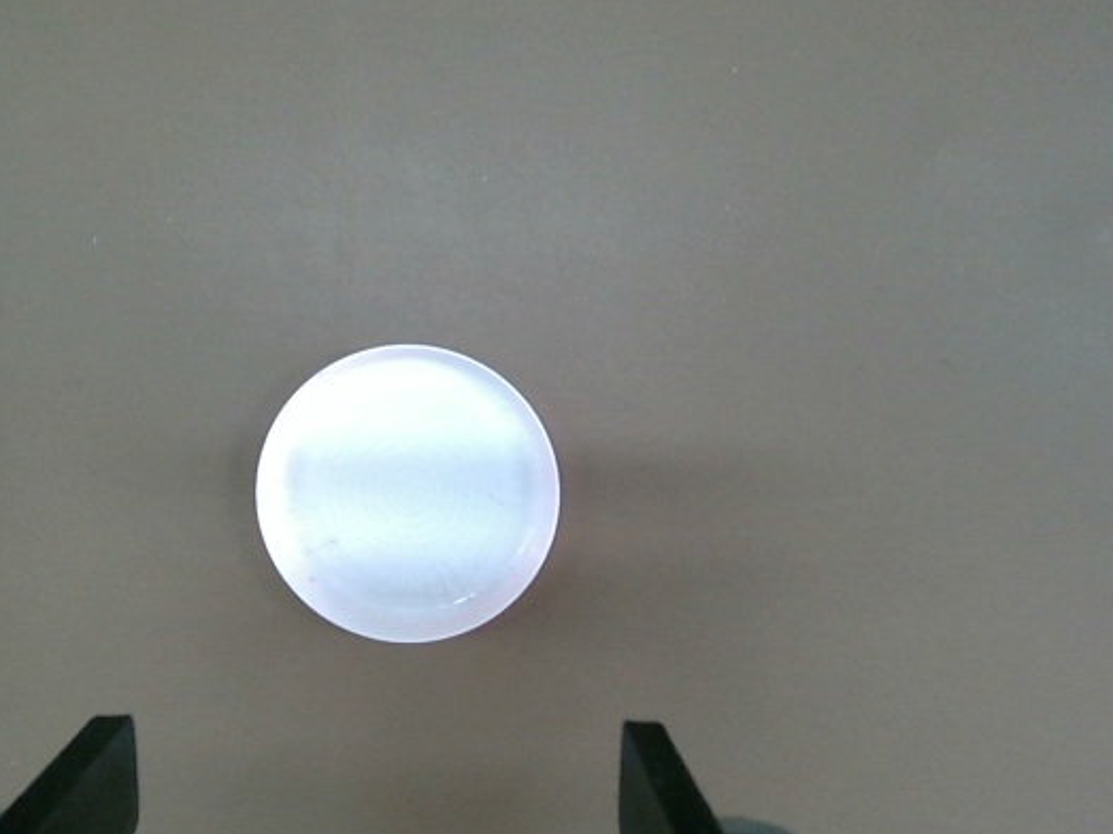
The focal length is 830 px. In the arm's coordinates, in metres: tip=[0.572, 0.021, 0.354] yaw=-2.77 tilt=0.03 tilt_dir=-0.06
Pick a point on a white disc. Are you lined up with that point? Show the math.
White disc: at (409, 490)
Where the gripper would land: (432, 478)
Offset right in the picture ≈ -0.015 m
Offset up in the picture ≈ -0.007 m
Picture right, in the arm's axes = (cos(yaw), sin(yaw)) = (cos(-2.77), sin(-2.77)) = (-0.932, -0.363)
Picture up, in the arm's axes = (-sin(yaw), cos(yaw)) = (0.363, -0.932)
Move = offset right · picture right + offset up · picture up = -0.015 · (-0.932, -0.363) + (-0.007) · (0.363, -0.932) = (0.011, 0.012) m
Goal = tip + move = (0.572, 0.021) + (0.011, 0.012) = (0.583, 0.033) m
Length of the move = √(0.011² + 0.012²) = 0.016 m
Lined up (within 0.02 m)? 0.016 < 0.02, so yes
